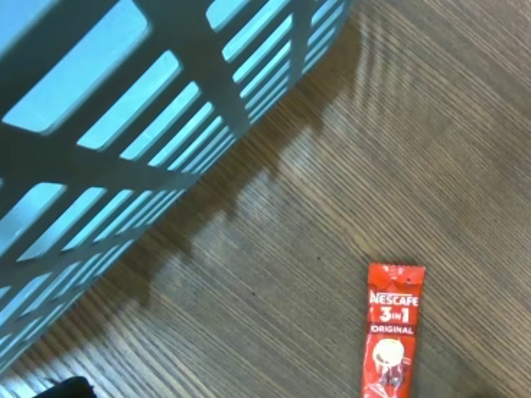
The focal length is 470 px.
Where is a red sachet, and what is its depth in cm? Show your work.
Position in the image: (396, 280)
Edge pixels: (362, 378), (409, 384)
Apparent span = √((409 − 362)² + (384 − 378)²) = 47 px
Real span ≈ 2.9 cm
Distance = focal length × real span ÷ apparent span = 470 × 2.9 ÷ 47 = 29.0 cm
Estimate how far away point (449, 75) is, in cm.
29.3
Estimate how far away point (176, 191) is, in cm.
23.8
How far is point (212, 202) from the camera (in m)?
0.287
